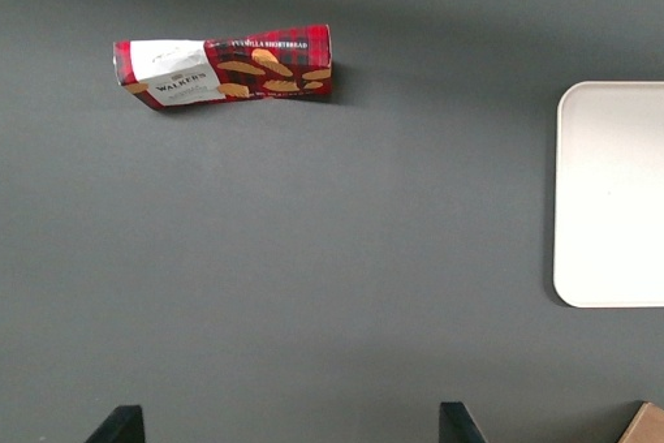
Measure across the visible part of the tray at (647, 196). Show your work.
Real span ≈ 26.7 cm
Opposite edges: (645, 82), (645, 306)
Apparent span = 306 - 82 = 224 px
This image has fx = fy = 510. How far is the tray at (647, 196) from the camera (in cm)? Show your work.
Distance from the camera = focal length * real span / apparent span = 510 * 26.7 / 224 = 60.8 cm
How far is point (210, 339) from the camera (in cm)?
61.0
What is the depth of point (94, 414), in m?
0.616
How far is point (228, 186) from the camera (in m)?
0.599
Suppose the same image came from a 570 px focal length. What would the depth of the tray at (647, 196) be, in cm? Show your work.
Distance from the camera = focal length * real span / apparent span = 570 * 26.7 / 224 = 67.9 cm
